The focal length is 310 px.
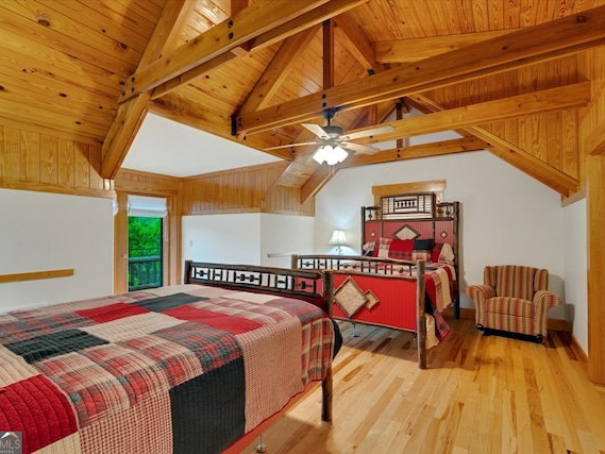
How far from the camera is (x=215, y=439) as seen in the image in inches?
48.0

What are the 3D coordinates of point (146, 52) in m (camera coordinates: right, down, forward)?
(-1.42, -1.58, 2.75)

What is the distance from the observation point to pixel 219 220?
567cm

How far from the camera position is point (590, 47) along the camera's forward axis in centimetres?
211

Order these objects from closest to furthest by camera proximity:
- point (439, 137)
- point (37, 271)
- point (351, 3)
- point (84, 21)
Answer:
point (351, 3)
point (84, 21)
point (37, 271)
point (439, 137)

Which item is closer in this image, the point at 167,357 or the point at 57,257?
the point at 167,357

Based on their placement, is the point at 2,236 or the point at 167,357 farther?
the point at 2,236

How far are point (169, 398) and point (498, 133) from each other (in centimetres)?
397

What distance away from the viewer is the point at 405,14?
10.00ft

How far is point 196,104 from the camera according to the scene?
342cm

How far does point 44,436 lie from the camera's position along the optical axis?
786mm

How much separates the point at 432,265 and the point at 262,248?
2630mm

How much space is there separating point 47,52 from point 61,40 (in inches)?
5.9

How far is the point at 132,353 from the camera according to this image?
1.15m

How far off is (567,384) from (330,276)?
7.87 ft

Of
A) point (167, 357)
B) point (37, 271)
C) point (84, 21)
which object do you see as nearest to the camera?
point (167, 357)

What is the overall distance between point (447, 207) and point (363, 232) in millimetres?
1417

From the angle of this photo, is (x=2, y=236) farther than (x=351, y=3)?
Yes

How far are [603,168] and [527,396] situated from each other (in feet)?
6.53

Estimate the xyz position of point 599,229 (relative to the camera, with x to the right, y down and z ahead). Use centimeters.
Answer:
(251, 2, 268)

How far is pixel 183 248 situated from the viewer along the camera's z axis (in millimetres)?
6149

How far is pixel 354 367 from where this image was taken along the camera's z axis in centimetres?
303

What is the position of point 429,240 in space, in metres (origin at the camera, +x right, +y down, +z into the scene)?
(1.98, 0.22, 4.89)
